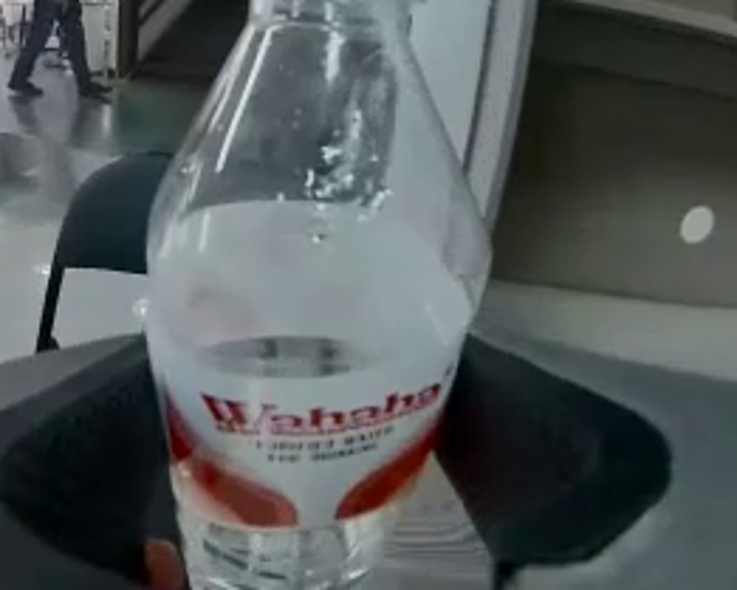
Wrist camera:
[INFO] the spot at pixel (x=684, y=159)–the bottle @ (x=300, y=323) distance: 55.4 cm
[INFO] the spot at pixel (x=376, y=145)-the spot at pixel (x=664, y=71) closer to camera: the spot at pixel (x=376, y=145)
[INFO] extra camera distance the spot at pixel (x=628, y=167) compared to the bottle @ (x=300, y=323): 39.1 cm
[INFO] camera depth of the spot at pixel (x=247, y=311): 5.8 cm
